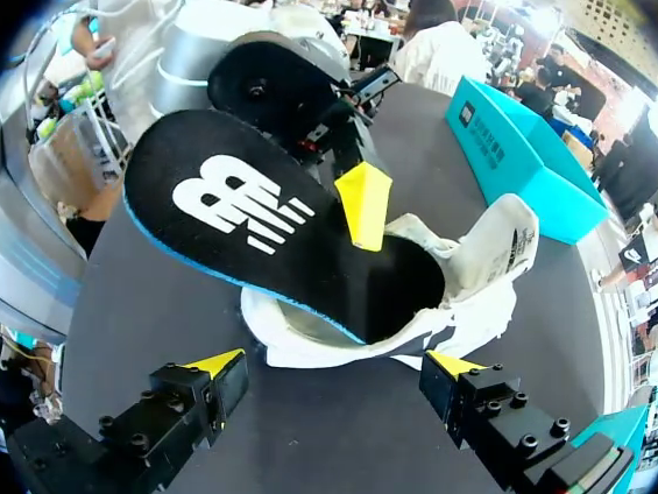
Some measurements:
[request] Kindly provide the distance between the surface at 133,260 and the insole at 250,212.
a) 285 mm
b) 593 mm
[reply] a
[request] Kindly provide the distance between the surface at 311,64 and the surface at 168,276.
a) 265 mm
b) 141 mm
[reply] a
[request] Kindly provide the distance between the surface at 248,252 and the surface at 471,334.
a) 305 mm
b) 218 mm
[reply] b
[request] Kindly provide the distance between the surface at 393,423 and the surface at 497,301.
a) 304 mm
b) 167 mm
[reply] b
[request] I need to know which of the insole at 250,212 and the surface at 393,423 is farther from the camera.
a) the surface at 393,423
b) the insole at 250,212
[reply] a
[request] In this image, is the surface at 471,334 over 400 mm away from the camera?
a) No
b) Yes
[reply] a
[request] Work out how far the surface at 248,252 is from the camera's viewpoint.
a) 157 mm
b) 289 mm
c) 533 mm
d) 85 mm
[reply] d
